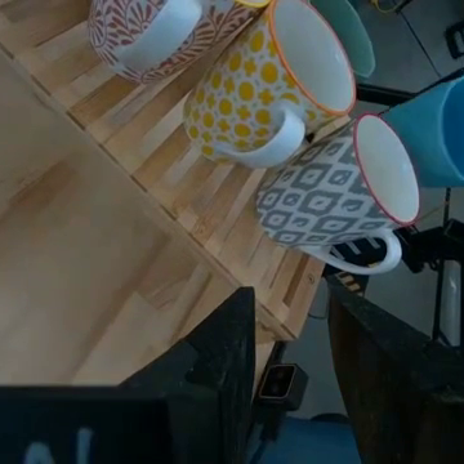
[request] Approaching the orange-patterned white mug at [276, 88] to sweep it apart from the handle at [142, 56]: come at it from the right or left, in camera terms?
[reply] Left.
[request] Hooking the red-rimmed white mug at [339, 197] and towing it rightward across the picture would take it which way, toward the centre or away from the centre?
[reply] Away from the centre.
[request] In image coordinates where y increases downward, which object has the bigger y value: the orange-patterned white mug at [276, 88] or the red-rimmed white mug at [339, 197]?
[reply] The red-rimmed white mug.
[request] In photo terms, if a rope tied to the red-rimmed white mug at [339, 197] is pulled leftwards, does the red-rimmed white mug at [339, 197] move away from the centre or toward the centre?
[reply] Toward the centre.
[request] Rotating the image by a full turn, which half holds the handle at [142, 56], left or right?
[reply] Left.
